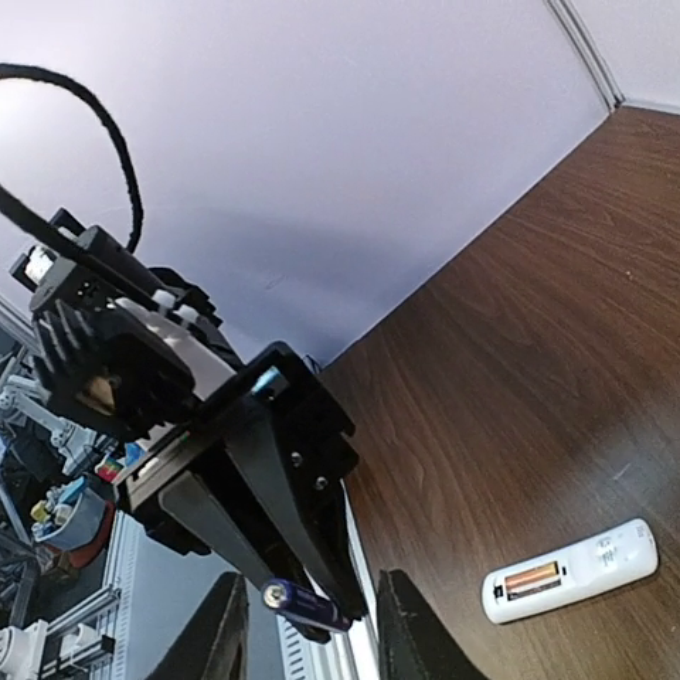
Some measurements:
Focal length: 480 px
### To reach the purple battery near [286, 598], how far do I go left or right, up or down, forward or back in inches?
0.3in to the left, 1.0in down and 0.6in forward

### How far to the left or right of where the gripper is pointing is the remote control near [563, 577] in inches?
7.5in to the right

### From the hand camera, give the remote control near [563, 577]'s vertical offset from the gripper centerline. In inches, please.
7.6in down

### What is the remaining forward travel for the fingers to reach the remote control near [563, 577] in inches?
5.3in

